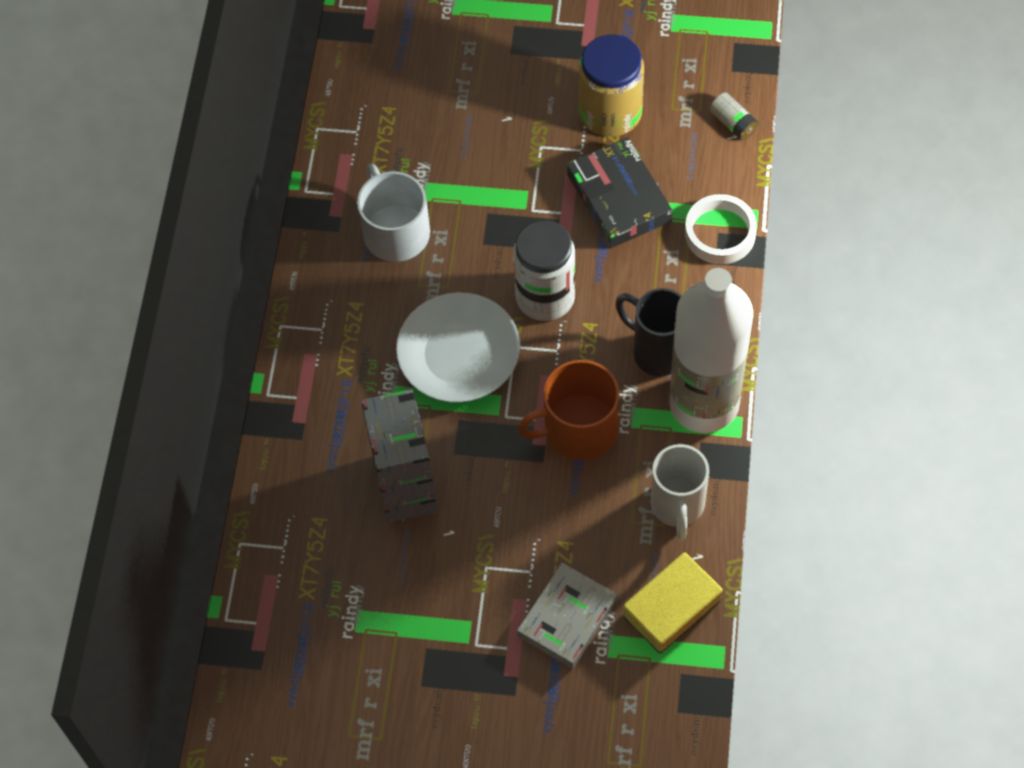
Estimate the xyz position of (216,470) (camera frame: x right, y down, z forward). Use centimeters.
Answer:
(-38.2, 11.2, 276.5)

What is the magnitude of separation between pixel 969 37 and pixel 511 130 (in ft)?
4.081

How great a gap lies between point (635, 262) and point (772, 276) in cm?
84.1

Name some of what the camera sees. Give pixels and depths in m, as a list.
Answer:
- mug [393, 215]: 2.825 m
- bottle [710, 353]: 2.483 m

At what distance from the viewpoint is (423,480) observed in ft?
8.352

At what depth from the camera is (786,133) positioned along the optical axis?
146.00 inches

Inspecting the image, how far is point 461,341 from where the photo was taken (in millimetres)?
2738

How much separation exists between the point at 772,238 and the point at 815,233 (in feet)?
0.241

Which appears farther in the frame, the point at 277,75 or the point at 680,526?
the point at 277,75

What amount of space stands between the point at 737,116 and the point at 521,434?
0.552 m

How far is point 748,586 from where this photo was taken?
3.334 meters

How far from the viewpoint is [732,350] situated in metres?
2.487

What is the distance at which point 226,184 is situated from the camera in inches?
105.17

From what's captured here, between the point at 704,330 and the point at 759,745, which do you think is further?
the point at 759,745

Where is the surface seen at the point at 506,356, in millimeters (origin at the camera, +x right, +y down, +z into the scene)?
(-7, -35, 2715)

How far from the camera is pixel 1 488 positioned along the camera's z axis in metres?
3.447

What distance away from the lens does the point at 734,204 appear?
110.22 inches

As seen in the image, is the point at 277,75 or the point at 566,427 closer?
the point at 566,427
